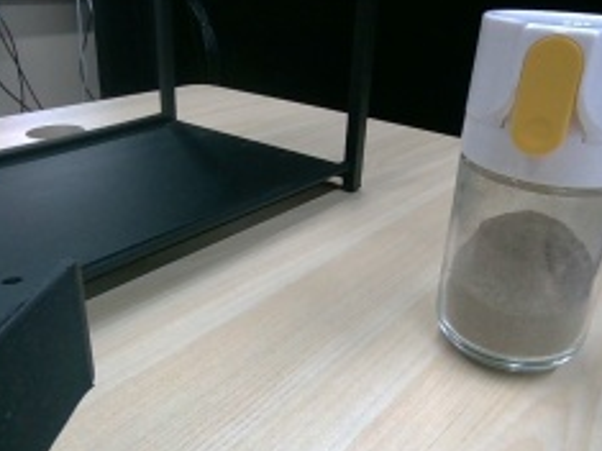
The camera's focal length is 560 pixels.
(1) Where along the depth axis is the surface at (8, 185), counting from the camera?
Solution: 354 millimetres
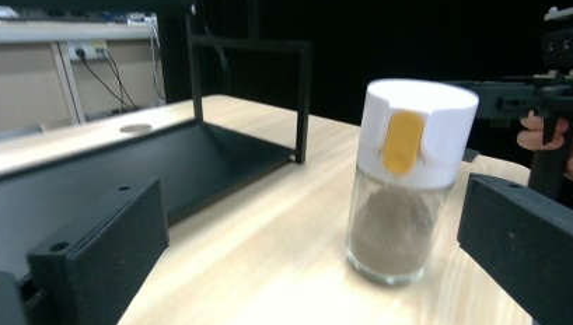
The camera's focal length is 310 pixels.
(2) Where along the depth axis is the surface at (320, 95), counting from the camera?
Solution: 1237 millimetres
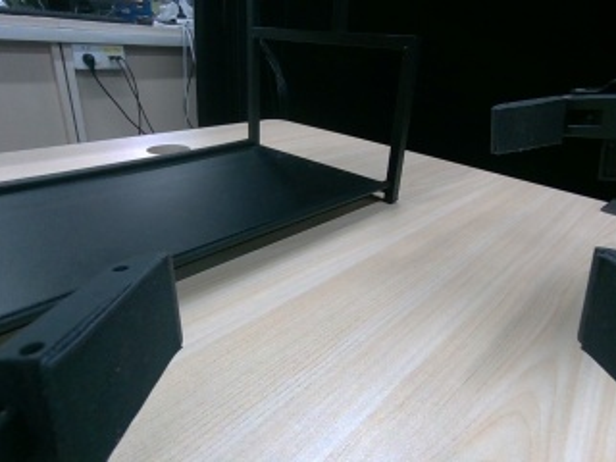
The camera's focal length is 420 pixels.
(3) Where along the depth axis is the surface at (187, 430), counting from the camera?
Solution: 156 millimetres
